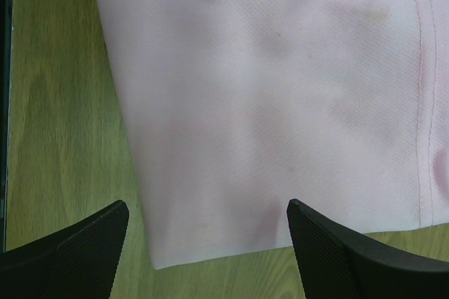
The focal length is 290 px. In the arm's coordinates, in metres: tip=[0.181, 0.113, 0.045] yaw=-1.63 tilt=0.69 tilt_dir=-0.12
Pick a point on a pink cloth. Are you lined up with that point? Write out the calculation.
Pink cloth: pixel (263, 98)
Spot straight below the gripper: (204, 189)
Gap right in the picture ≈ 0.036 m
Gap up in the picture ≈ 0.055 m
Picture right, in the arm's axes = (cos(yaw), sin(yaw)) = (cos(-1.63), sin(-1.63)) = (-0.059, -0.998)
Picture up, in the arm's axes = (-sin(yaw), cos(yaw)) = (0.998, -0.059)
Move = gap right · picture right + gap up · picture up = 0.036 · (-0.059, -0.998) + 0.055 · (0.998, -0.059) = (0.053, -0.039) m
New position = tip + move = (0.181, 0.113) + (0.053, -0.039) = (0.234, 0.074) m
Distance to move = √(0.053² + (-0.039)²) = 0.066 m
Lined up (within 0.02 m)? 0.066 ≥ 0.02, so no
